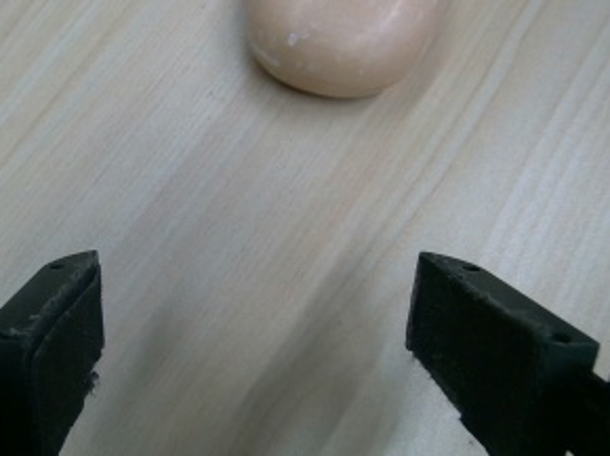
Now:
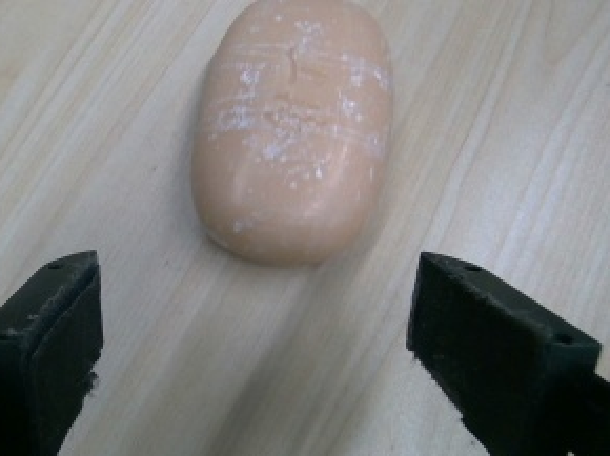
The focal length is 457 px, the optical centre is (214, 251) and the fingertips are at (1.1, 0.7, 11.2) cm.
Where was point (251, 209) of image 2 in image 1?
[309, 18]
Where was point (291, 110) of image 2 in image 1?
out of view
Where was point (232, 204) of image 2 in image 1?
[291, 12]
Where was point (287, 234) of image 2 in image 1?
[343, 47]
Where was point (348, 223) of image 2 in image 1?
[406, 45]
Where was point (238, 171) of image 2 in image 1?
out of view
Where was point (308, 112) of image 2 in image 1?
out of view
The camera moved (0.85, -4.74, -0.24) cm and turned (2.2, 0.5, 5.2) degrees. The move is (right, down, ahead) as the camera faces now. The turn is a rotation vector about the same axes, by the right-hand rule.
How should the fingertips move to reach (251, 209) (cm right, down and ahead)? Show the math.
In image 1: (309, 18)
Lens distortion: small
With the camera's turn undone = (309, 18) rotated by (-2.2, -0.5, -5.2) degrees = (283, 33)
Disparity in y = 33 - 209 = -176 px
Pixels from centre = 33 - 251 = -218 px
Depth = (focal length * move down - pixels from centre * move ahead) / disparity = (457 * (-4.74) - (-218) * (-0.24)) / (-176) = (-2166.18 - 52.32) / (-176) = -2218.5 / (-176) = 12.6 cm
Right of the camera = (x - centre x) * depth / focal length = (251 - 214) * 12.6 / 457 = 1.0 cm
Down from the camera = (y - centre y) * depth / focal length = (209 - 251) * 12.6 / 457 = -1.2 cm
From the fingertips = (right, down, depth) - fingertips = (1.0, -1.2, 12.6) - (1.1, 0.7, 11.2) = (-0.1, -1.9, 1.4) cm
Between the fingers? no
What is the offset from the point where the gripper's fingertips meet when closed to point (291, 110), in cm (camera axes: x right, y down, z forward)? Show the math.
In image 1: out of view, so can't triangulate
Depth by eye ≈ 12.9 cm
Right of the camera = (x - centre x) * depth / focal length = (291 - 214) * 12.9 / 457 = 2.2 cm
Down from the camera = (y - centre y) * depth / focal length = (110 - 251) * 12.9 / 457 = -4.0 cm
From the fingertips = (right, down, depth) - fingertips = (2.2, -4.0, 12.9) - (1.1, 0.7, 11.2) = (1.1, -4.7, 1.7) cm
Between the fingers? no
